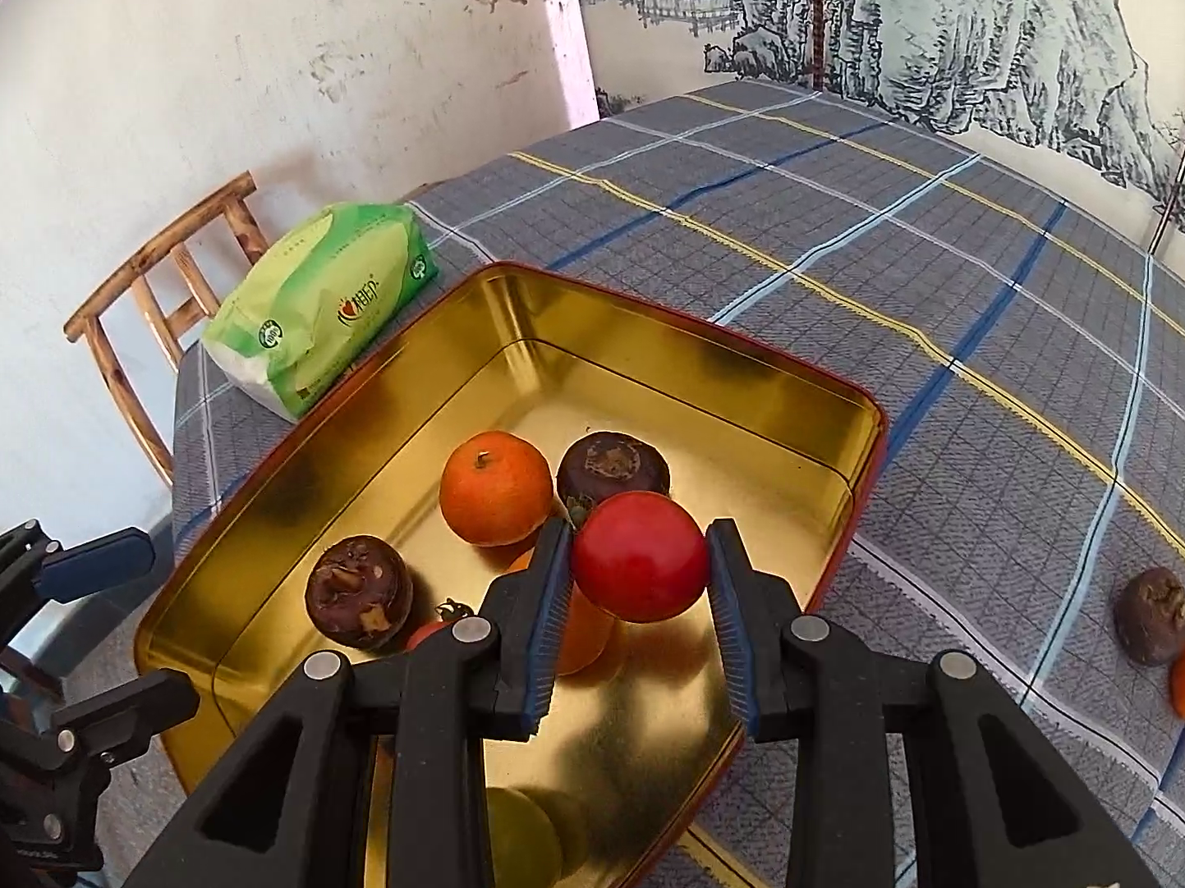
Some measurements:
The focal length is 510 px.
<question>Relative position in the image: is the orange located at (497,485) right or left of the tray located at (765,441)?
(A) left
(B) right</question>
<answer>A</answer>
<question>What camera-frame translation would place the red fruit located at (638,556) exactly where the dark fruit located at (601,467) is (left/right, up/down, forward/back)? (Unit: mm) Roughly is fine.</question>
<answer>Left: 12 millimeters; up: 11 millimeters; forward: 63 millimeters.</answer>
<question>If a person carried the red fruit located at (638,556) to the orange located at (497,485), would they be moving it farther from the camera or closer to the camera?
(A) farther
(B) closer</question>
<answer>A</answer>
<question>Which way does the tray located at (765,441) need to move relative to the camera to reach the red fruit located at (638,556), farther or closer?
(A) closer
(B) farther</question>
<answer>A</answer>
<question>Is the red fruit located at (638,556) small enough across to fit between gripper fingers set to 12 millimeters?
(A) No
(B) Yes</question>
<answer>A</answer>
